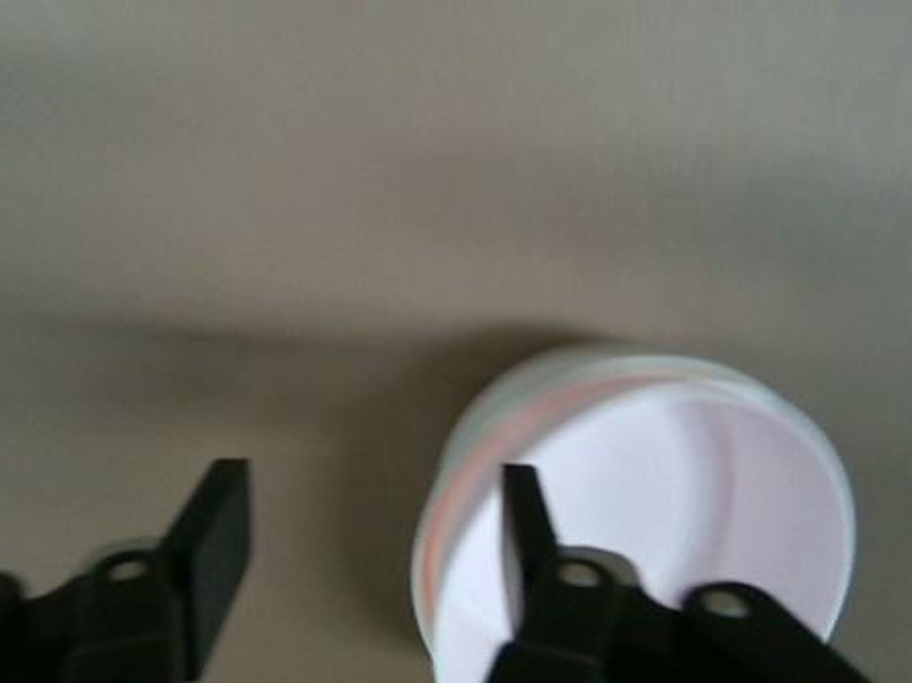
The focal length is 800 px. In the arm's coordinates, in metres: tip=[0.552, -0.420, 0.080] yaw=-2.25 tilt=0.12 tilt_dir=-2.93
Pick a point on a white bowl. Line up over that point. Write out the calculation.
White bowl: at (677, 467)
Where the gripper would land: (366, 400)
Offset right in the image: about 0.085 m
Offset up in the image: about -0.013 m
Image right, in the arm's axes = (cos(yaw), sin(yaw)) = (cos(-2.25), sin(-2.25)) = (-0.628, -0.778)
Image up, in the arm's axes = (-sin(yaw), cos(yaw)) = (0.778, -0.628)
Move = offset right * image right + offset up * image up = 0.085 * (-0.628, -0.778) + (-0.013) * (0.778, -0.628) = (-0.063, -0.058) m
Target = tip + move = (0.552, -0.420) + (-0.063, -0.058) = (0.489, -0.478) m
Distance to move = sqrt((-0.063)^2 + (-0.058)^2) = 0.086 m
Lined up already (within 0.02 m)? 0.086 >= 0.02, so no
